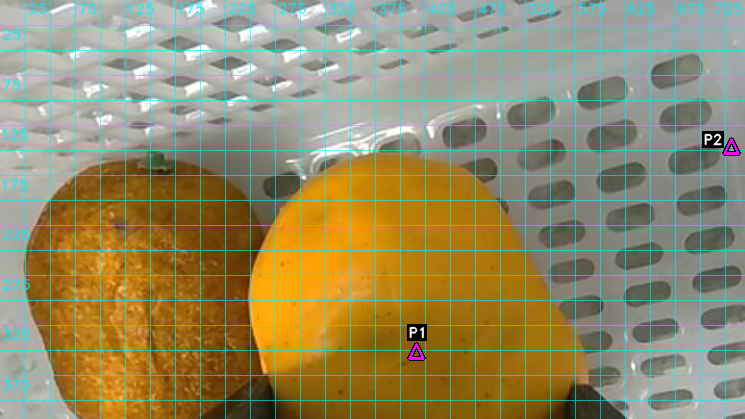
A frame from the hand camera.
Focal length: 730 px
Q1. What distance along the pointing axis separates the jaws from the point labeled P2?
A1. ~4.6 cm

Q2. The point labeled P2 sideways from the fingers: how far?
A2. right: 6.6 cm

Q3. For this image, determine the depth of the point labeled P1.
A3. ~12.6 cm

